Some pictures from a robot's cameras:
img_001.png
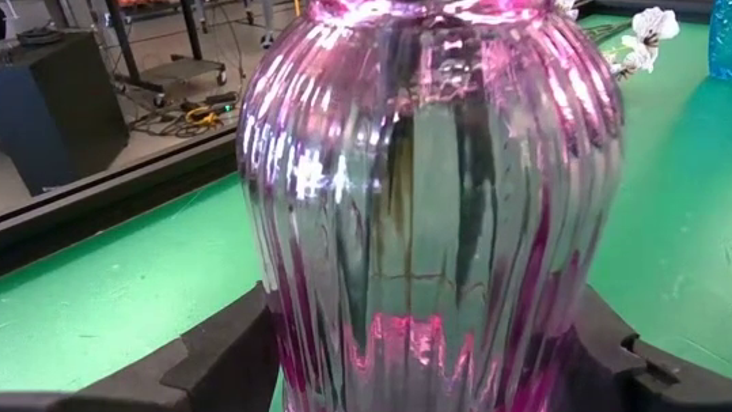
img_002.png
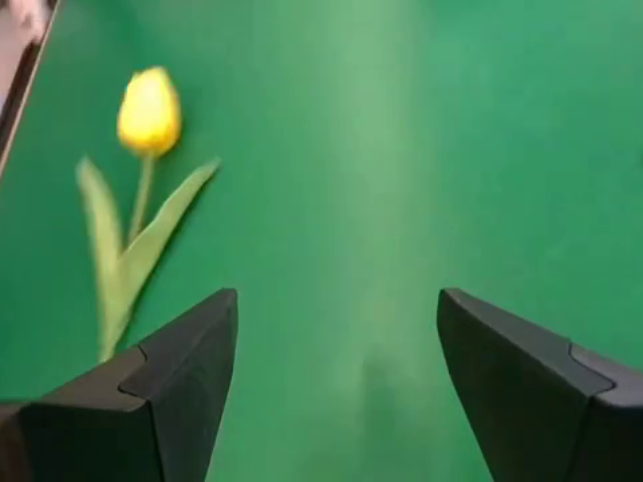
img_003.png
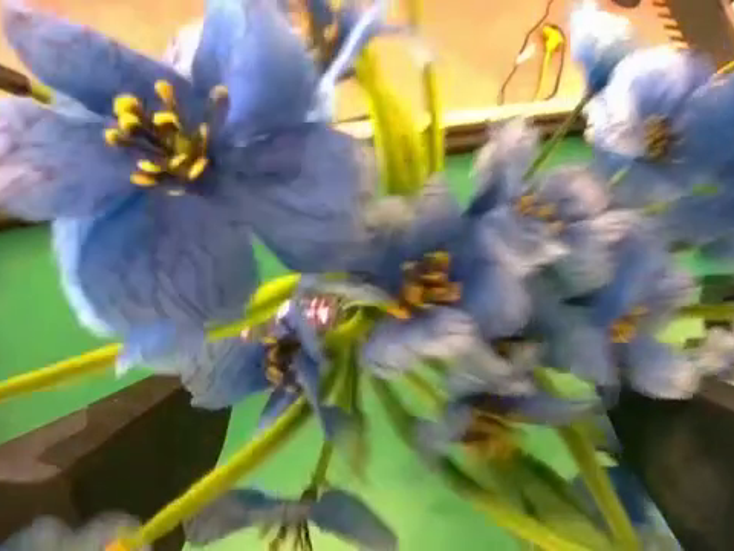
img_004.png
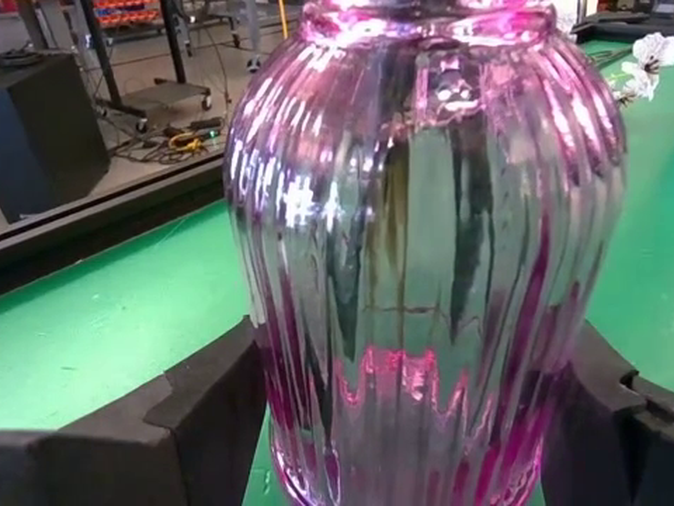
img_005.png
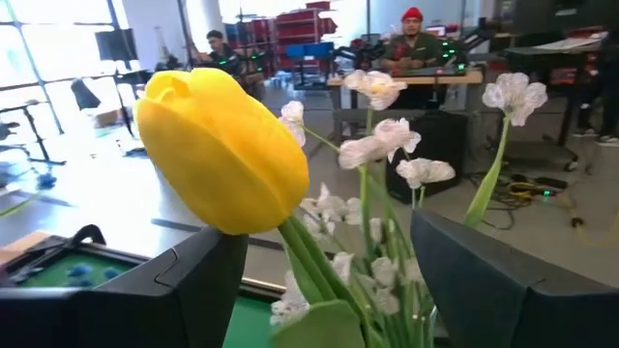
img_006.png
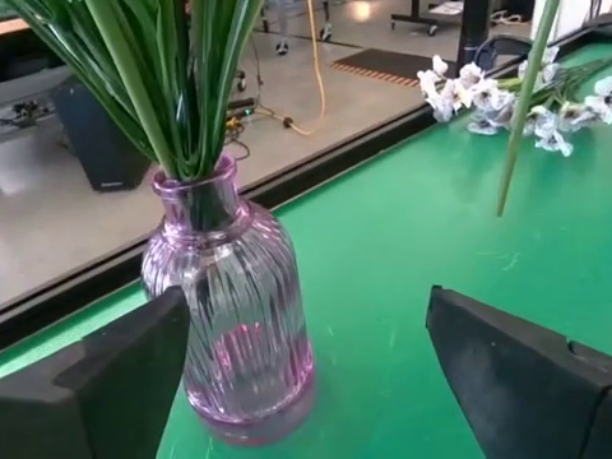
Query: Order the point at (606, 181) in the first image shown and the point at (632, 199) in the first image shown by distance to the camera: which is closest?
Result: the point at (606, 181) in the first image shown
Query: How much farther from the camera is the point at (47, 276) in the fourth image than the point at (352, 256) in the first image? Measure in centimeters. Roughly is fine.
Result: 13 centimeters
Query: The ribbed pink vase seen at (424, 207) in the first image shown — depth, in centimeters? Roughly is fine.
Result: 6 centimeters
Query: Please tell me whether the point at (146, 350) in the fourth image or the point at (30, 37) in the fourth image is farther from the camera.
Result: the point at (30, 37) in the fourth image
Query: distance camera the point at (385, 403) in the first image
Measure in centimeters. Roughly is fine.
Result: 7 centimeters
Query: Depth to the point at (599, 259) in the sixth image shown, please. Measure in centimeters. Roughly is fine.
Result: 26 centimeters
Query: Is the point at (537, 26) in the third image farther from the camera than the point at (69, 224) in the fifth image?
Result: no
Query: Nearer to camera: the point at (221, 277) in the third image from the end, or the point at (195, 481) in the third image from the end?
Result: the point at (195, 481) in the third image from the end
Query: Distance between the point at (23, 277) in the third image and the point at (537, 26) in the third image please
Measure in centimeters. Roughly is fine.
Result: 49 centimeters
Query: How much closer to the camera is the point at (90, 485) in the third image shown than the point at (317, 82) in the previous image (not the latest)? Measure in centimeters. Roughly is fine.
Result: 568 centimeters
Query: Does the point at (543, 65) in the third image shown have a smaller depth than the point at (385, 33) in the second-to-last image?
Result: yes
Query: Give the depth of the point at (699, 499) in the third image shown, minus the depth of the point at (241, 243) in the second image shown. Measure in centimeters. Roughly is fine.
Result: -16 centimeters
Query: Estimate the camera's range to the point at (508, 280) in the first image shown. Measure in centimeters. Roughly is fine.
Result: 6 centimeters
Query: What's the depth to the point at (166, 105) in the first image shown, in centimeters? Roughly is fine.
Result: 253 centimeters
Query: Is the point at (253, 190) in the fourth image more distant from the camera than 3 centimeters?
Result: yes
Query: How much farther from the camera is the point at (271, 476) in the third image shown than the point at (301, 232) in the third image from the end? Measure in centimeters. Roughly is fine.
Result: 23 centimeters
